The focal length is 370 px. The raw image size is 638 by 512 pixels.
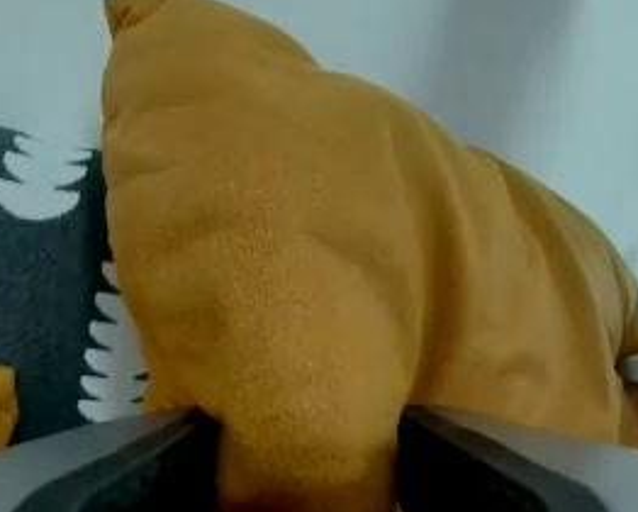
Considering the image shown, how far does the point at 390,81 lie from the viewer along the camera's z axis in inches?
11.19

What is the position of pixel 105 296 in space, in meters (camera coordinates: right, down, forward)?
(-0.129, 0.026, 0.205)

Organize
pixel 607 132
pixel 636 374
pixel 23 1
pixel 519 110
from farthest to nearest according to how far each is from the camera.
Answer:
pixel 607 132
pixel 519 110
pixel 636 374
pixel 23 1

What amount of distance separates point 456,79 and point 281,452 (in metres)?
0.34

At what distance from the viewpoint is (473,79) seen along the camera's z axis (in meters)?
0.32

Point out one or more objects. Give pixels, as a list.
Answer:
- orange cushion fabric [315, 315]

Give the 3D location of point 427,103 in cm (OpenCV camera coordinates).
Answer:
(10.0, -13.9, 31.2)

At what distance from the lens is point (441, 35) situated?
0.28m

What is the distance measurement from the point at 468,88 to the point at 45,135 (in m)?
0.36

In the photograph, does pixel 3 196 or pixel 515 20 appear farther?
pixel 515 20

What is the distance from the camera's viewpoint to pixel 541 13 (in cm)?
31.4

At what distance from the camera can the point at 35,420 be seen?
0.18 metres

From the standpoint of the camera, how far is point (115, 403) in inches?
8.65

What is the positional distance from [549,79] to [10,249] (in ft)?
1.75

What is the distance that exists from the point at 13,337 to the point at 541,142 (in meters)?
0.56

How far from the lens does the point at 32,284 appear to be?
0.18 m

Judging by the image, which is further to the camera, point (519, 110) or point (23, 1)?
point (519, 110)

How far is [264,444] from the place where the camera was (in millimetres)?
80
